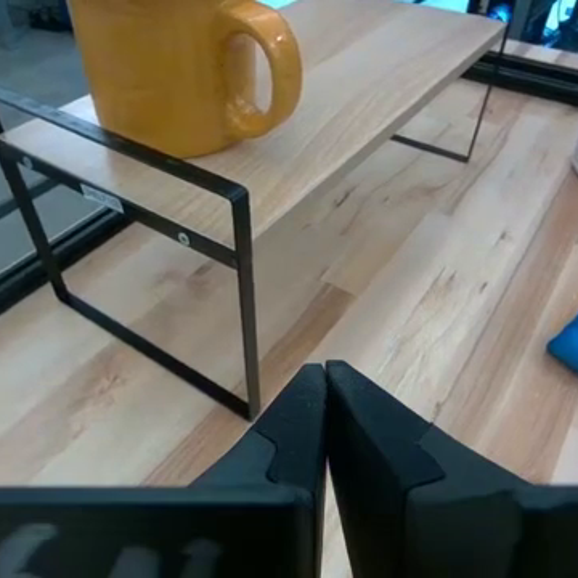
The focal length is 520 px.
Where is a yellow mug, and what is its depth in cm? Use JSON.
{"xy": [166, 48], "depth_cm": 25.6}
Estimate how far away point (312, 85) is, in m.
0.377
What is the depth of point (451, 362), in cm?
38.8
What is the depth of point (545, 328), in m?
0.411
